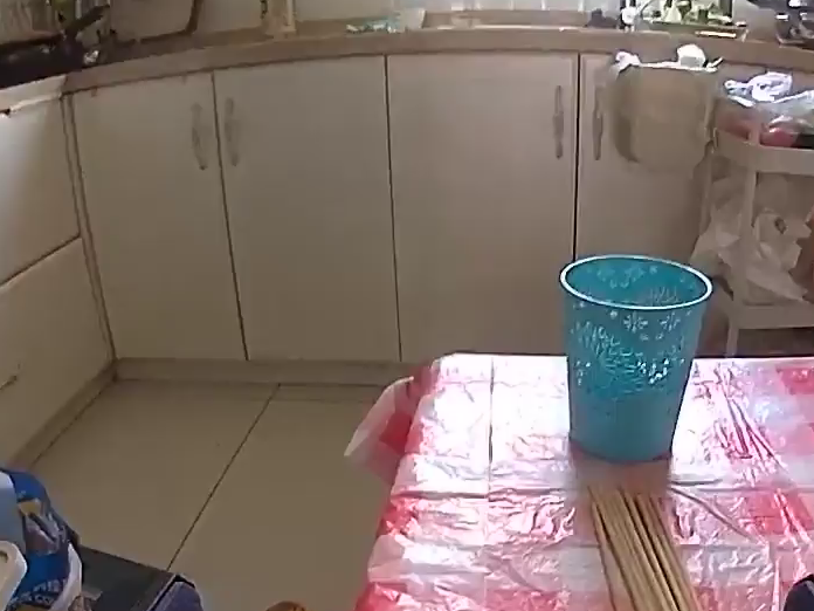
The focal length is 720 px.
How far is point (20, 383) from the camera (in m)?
1.26
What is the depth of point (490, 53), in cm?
128.3
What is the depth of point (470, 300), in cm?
152.8
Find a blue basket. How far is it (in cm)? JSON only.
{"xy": [633, 311], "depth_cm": 56.9}
